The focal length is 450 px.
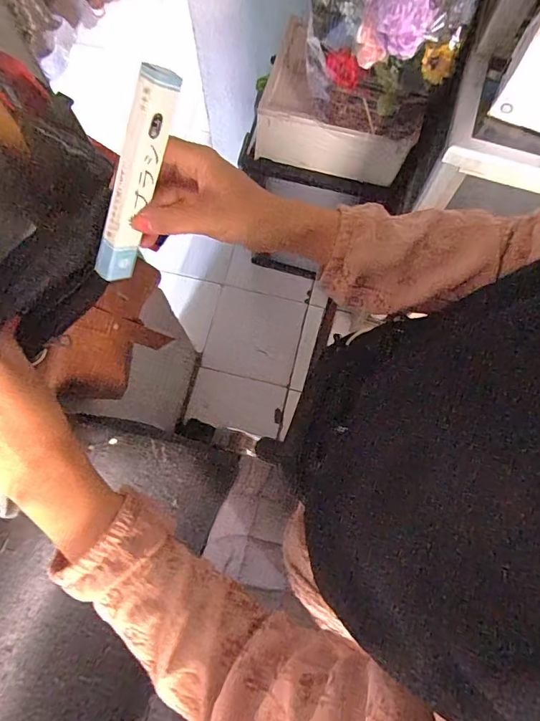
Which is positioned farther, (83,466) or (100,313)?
(100,313)

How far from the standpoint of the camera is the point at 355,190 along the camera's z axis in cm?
108.2

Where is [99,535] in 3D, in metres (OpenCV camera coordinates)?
(-0.112, 0.115, 0.295)

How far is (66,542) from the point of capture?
0.30 metres

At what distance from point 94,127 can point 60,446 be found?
6.836ft

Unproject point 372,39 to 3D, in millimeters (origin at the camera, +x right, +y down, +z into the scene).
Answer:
(158, -498, 699)

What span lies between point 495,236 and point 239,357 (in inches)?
45.26

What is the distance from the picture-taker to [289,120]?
91.6cm

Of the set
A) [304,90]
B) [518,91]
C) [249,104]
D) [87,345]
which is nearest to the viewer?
[87,345]

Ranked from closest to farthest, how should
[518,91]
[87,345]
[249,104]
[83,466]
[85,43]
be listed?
[83,466] < [87,345] < [518,91] < [249,104] < [85,43]

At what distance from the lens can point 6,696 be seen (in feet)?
1.56

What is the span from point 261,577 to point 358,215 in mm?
823

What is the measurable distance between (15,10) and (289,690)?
2.09m

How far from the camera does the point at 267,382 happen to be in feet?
4.88

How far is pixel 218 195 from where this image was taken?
0.34 m

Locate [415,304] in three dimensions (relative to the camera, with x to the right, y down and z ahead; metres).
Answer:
(0.130, -0.050, 0.404)

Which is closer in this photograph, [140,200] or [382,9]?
[140,200]

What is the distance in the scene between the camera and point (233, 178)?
0.35 m

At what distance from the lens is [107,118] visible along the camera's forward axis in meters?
2.02

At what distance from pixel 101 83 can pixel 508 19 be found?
1823 mm

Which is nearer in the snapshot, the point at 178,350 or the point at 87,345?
the point at 87,345

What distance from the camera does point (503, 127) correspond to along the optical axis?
2.251 feet

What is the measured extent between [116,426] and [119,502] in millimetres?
252
